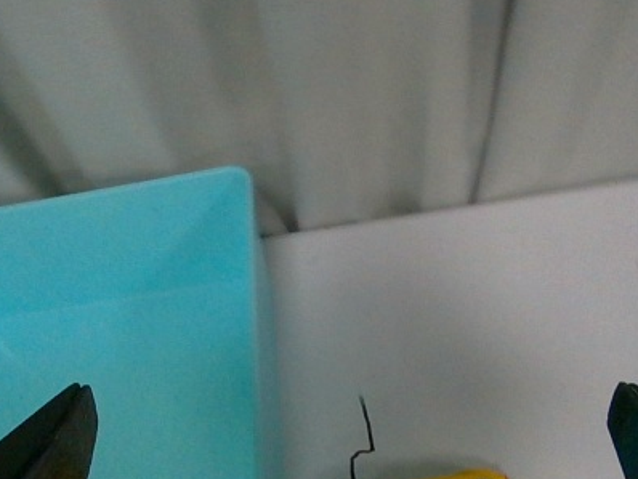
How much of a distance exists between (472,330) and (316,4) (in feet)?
0.73

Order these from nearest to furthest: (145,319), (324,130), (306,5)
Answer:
(306,5) < (324,130) < (145,319)

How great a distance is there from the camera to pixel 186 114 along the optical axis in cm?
35.9

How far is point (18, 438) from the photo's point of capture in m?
0.08

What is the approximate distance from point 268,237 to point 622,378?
0.25 meters

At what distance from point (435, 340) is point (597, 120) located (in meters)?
0.17

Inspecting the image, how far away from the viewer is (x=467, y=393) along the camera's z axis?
38.6 cm

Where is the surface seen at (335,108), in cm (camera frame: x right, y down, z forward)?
(0.9, -7.4, 36.3)

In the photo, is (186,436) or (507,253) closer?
(186,436)

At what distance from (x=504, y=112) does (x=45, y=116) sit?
26.2 cm

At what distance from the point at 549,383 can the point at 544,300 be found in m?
0.06

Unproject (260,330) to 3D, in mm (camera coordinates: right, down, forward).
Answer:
(-30, 46, 324)

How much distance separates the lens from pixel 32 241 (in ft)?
1.29

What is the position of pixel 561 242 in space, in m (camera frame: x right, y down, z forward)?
(0.164, 0.002, 0.442)

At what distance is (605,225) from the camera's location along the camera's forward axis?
446mm

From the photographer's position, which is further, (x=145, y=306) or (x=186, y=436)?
(x=145, y=306)

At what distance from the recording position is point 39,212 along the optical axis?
37.7 centimetres

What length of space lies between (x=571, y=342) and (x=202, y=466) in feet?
0.78

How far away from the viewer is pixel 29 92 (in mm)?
333

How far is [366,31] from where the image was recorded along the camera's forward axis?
0.32m

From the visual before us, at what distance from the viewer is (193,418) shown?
0.39 meters

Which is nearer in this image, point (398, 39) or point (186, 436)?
point (398, 39)

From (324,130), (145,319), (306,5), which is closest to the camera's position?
(306,5)
